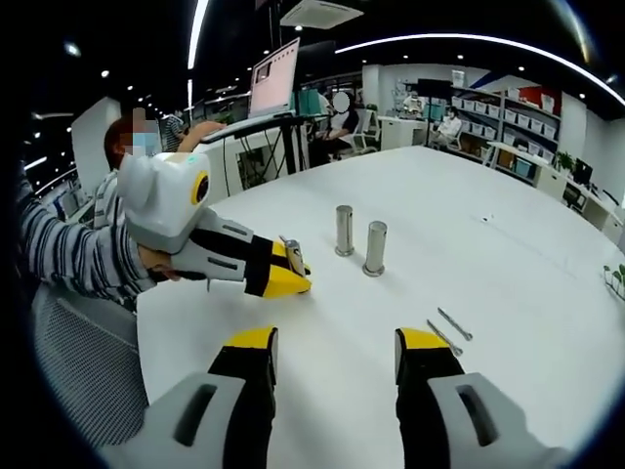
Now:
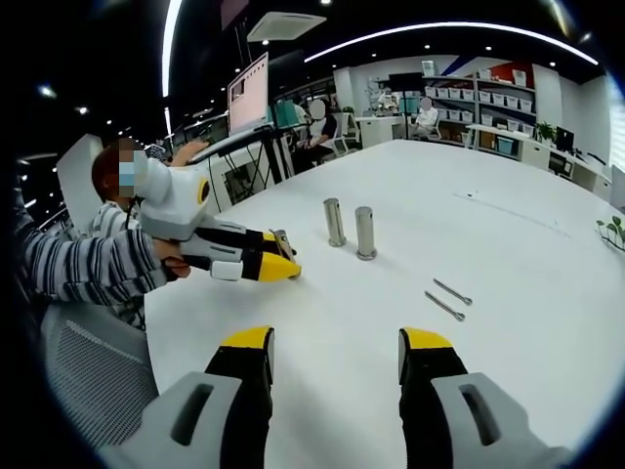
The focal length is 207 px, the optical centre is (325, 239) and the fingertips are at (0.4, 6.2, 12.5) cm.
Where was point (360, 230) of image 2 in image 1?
[371, 245]
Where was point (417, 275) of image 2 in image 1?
[422, 300]
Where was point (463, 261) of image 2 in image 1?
[469, 291]
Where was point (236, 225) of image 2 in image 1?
[242, 228]
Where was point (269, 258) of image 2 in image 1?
[277, 274]
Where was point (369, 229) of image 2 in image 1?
[381, 245]
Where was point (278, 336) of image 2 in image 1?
[281, 339]
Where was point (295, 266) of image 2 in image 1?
[305, 282]
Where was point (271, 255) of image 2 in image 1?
[280, 269]
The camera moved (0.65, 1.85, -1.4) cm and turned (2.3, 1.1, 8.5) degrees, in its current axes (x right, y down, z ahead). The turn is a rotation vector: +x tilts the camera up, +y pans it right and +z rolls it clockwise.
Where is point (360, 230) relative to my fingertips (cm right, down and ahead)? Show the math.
In image 1: (371, 245)
Lens distortion: small
Corrected for the turn = (371, 245) rotated by (-2.3, -1.1, -8.5) degrees = (368, 247)
Disparity in y = 247 - 230 = 17 px
Pixels from centre = 247 - 239 = 8 px
Depth = (focal length * move down - pixels from centre * move ahead) / disparity = (207 * 1.85 - 8 * (-1.4)) / 17 = (382.95 - (-11.2)) / 17 = 394.15 / 17 = 23.2 cm
Right of the camera = (x - centre x) * depth / focal length = (360 - 325) * 23.2 / 207 = 3.9 cm
Down from the camera = (y - centre y) * depth / focal length = (230 - 239) * 23.2 / 207 = -1.0 cm
Offset = (right, down, depth) - fingertips = (3.9, -1.0, 23.2) - (0.4, 6.2, 12.5) = (3.5, -7.2, 10.7) cm
Between the fingers? no
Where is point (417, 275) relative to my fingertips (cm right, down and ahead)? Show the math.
In image 1: (422, 300)
Lens distortion: too large to triangulate
Depth ≈ 21.6 cm
Right of the camera ≈ 10.4 cm
Down from the camera ≈ 4.1 cm
Offset = (right, down, depth) - fingertips = (10.4, 4.1, 21.6) - (0.4, 6.2, 12.5) = (10.0, -2.1, 9.1) cm
Between the fingers? no
